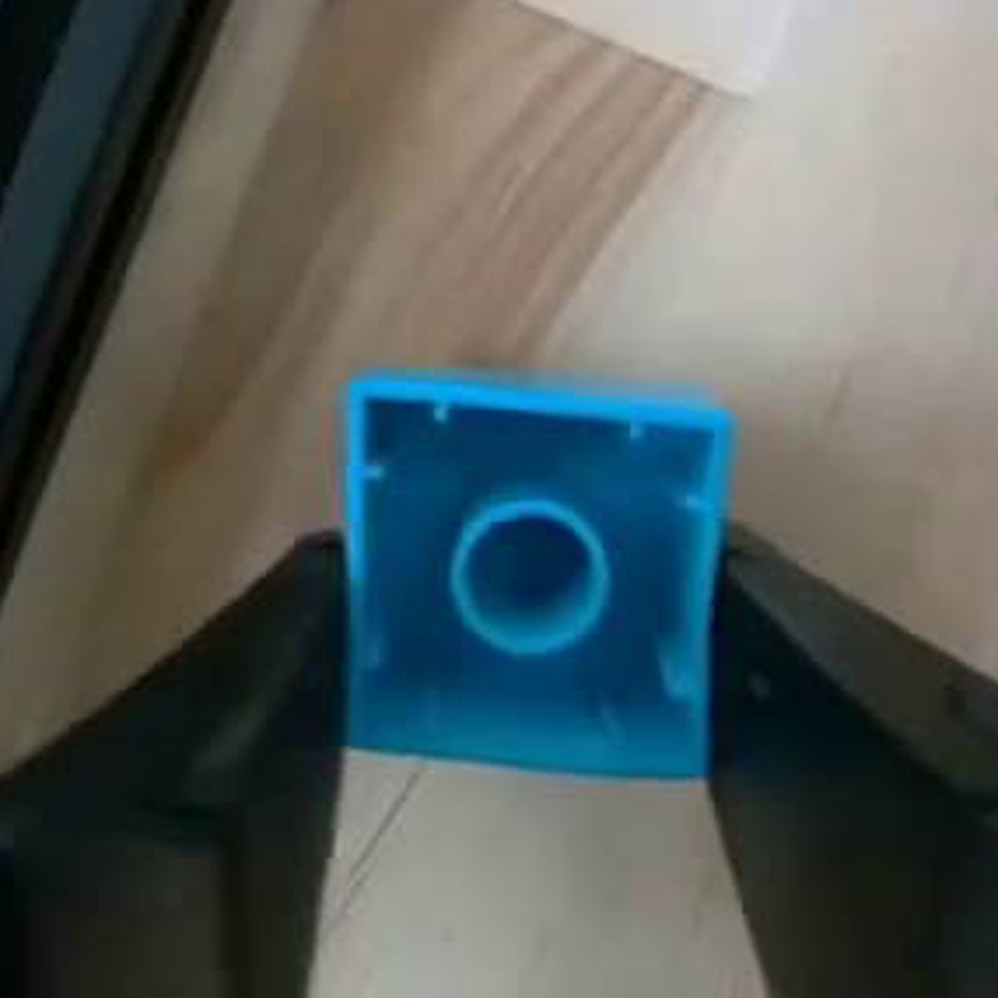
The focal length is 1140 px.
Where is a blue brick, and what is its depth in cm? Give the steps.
Position in the image: (534, 488)
Edges: (512, 763), (542, 383)
Apparent span = sqrt((542 - 512)^2 + (763 - 383)^2) = 381 px
True span: about 3.3 cm
Depth = focal length * true span / apparent span = 1140 * 3.3 / 381 = 9.9 cm
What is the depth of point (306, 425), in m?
0.12
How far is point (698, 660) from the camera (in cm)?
9.5
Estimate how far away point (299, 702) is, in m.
0.08
